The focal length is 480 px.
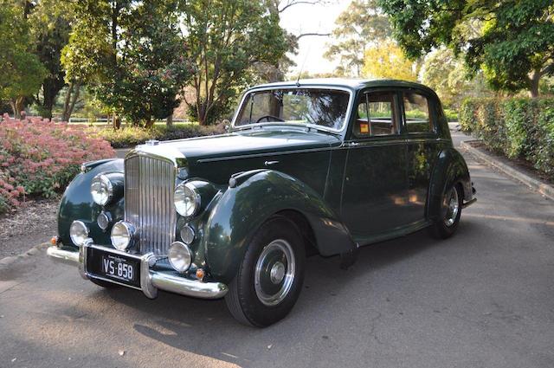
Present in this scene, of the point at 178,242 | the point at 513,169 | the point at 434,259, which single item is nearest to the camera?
the point at 178,242

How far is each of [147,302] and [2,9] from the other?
66.6ft

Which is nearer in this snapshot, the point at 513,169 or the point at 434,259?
the point at 434,259

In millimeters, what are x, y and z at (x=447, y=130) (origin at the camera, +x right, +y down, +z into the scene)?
(2106, -664, 5902)

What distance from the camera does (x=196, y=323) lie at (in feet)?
11.7

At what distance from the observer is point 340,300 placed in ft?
13.0

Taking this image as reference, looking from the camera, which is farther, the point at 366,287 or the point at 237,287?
the point at 366,287

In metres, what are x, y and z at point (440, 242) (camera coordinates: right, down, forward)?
(1.95, 0.70, 5.69)

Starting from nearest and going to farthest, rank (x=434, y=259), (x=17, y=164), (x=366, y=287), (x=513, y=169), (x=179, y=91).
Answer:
(x=366, y=287) → (x=434, y=259) → (x=17, y=164) → (x=513, y=169) → (x=179, y=91)

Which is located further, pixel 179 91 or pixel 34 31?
pixel 34 31

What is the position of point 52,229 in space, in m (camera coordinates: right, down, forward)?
(-2.80, 0.56, 5.95)

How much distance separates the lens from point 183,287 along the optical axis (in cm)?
303

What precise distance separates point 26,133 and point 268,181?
617cm

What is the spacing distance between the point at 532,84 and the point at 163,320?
1630 centimetres

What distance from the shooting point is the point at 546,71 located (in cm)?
1514

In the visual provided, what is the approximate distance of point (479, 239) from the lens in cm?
583

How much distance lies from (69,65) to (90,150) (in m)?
9.01

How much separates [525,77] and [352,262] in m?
13.4

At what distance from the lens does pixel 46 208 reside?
683 cm

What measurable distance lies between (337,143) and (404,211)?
4.27ft

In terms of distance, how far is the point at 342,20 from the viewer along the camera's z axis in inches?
2035

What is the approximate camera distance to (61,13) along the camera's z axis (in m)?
23.9

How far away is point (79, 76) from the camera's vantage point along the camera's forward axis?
1662cm
